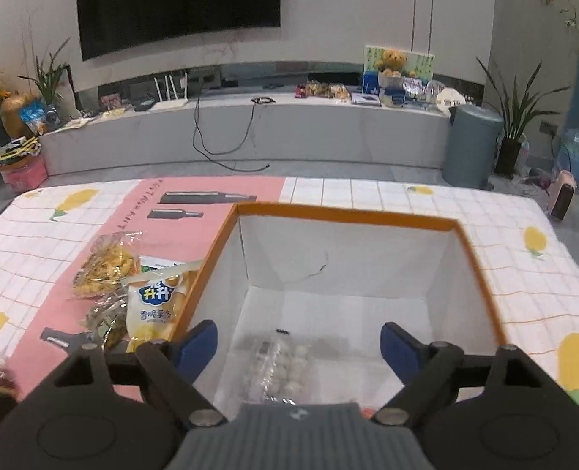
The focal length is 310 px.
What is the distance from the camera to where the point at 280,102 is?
1461 mm

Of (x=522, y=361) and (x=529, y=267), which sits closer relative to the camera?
(x=522, y=361)

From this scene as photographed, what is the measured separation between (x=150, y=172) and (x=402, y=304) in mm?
1577

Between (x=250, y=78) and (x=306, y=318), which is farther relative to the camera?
(x=250, y=78)

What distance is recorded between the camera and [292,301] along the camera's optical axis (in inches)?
13.56

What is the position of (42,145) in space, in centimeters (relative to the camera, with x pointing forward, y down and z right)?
(154.4, -61.2, -161.8)

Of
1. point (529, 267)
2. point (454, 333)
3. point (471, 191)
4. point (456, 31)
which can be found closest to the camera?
point (454, 333)

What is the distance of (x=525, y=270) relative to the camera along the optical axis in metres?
0.368

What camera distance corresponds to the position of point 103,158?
5.291 ft

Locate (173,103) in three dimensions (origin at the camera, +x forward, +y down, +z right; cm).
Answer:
(153.6, -71.7, -62.7)

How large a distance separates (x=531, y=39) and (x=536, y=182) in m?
0.918

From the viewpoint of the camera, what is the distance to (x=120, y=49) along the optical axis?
1.382 meters

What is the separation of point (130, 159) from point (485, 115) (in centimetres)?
185.3

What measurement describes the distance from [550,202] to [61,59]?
119.00 inches

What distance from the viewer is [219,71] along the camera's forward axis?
1.585 metres

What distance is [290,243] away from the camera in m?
0.312

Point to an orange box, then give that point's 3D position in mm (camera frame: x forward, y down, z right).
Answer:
(476,273), at (220, 29, 149)

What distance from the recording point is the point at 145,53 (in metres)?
1.489
